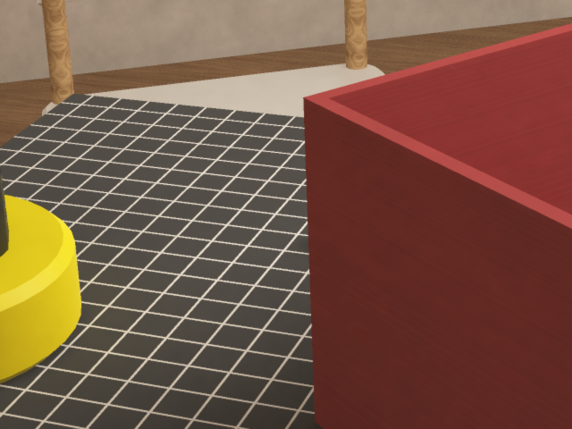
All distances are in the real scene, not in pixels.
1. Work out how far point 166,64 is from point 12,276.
2.882 m.
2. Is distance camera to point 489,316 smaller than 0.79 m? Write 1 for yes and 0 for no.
1
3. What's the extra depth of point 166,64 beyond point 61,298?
2.845 m.
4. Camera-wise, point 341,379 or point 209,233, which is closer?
Point 341,379.
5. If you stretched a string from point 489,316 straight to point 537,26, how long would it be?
3.210 m.
